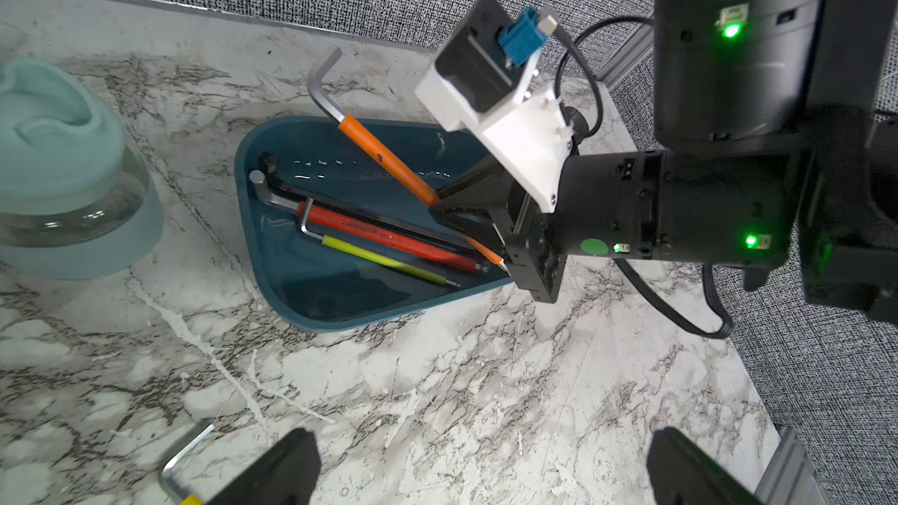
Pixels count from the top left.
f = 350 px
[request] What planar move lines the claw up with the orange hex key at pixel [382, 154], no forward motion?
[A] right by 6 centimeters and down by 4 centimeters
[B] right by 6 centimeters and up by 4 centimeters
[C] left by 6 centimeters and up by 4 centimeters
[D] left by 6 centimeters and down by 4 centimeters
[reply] C
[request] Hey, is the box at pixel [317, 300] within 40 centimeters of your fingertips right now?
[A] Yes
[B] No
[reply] A
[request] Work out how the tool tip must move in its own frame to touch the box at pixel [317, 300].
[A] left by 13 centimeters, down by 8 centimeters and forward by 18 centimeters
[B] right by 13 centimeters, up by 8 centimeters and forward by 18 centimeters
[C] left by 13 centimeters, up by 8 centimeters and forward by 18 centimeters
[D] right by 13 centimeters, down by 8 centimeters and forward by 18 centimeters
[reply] A
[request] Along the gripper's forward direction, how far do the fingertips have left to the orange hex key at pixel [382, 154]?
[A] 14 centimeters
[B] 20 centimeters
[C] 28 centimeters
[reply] A
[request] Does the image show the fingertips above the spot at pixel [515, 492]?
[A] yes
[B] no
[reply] A
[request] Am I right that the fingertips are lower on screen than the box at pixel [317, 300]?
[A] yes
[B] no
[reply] A
